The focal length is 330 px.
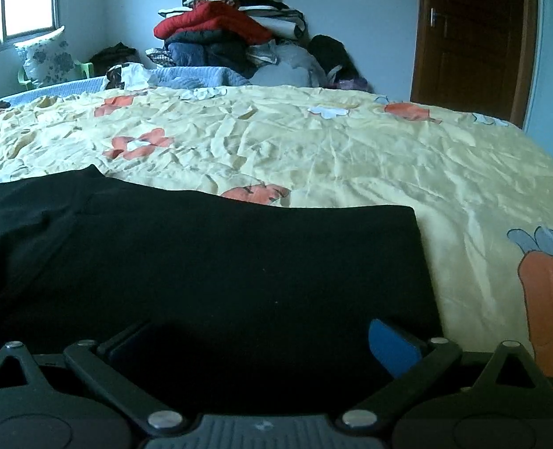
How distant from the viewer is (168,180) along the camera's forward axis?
0.29 m

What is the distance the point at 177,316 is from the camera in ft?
0.47

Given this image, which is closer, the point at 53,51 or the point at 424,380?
the point at 424,380

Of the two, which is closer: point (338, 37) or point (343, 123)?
point (343, 123)

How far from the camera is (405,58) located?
2.01 meters

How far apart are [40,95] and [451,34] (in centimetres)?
242.4

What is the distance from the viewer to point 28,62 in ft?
5.30

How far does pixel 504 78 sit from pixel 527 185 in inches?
87.66

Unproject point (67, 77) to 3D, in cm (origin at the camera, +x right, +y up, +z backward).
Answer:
(-147.1, 108.9, -185.9)

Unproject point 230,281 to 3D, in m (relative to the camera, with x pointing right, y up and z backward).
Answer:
(-0.024, -0.029, -0.168)

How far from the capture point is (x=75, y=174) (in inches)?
10.71

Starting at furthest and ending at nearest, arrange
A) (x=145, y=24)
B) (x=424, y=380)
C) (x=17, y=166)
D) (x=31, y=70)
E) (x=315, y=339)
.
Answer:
(x=145, y=24) > (x=31, y=70) > (x=17, y=166) > (x=315, y=339) > (x=424, y=380)

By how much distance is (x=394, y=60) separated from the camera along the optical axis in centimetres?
203.6

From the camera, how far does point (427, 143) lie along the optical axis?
0.38m

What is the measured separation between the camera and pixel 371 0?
184.6cm

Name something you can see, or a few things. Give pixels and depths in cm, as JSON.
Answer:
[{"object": "bed", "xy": [355, 156], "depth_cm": 33.8}]

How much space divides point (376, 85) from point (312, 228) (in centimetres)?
232.2

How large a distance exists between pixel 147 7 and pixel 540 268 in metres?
3.05
